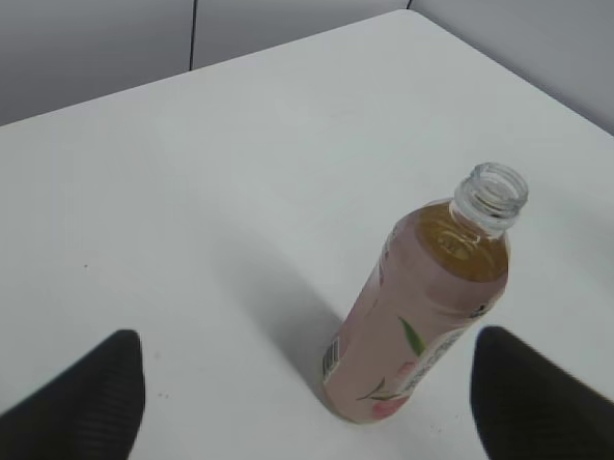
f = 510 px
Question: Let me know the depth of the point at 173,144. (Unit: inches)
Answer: 20.0in.

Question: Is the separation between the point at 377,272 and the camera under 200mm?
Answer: No.

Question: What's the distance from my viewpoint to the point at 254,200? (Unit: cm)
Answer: 48.5cm.

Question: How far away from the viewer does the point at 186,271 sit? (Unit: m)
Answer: 0.410m.

